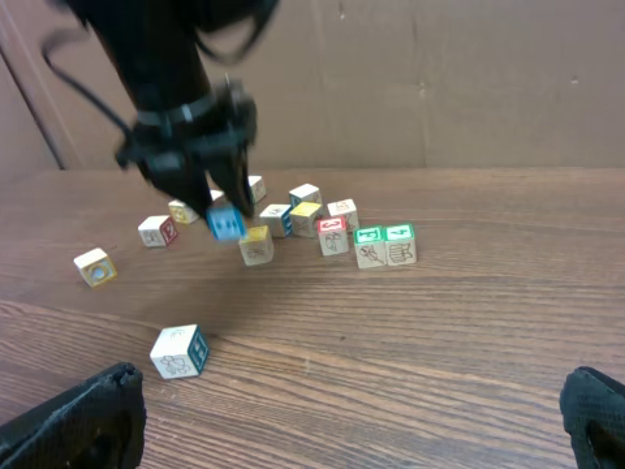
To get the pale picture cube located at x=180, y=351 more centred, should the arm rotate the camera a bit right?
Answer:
no
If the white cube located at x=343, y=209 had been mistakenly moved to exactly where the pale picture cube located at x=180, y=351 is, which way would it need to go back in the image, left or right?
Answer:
right
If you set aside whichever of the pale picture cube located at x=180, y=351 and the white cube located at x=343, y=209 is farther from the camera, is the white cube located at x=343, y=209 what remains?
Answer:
no
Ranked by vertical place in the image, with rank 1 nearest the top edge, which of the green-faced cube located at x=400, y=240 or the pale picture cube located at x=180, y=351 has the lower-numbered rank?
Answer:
the green-faced cube
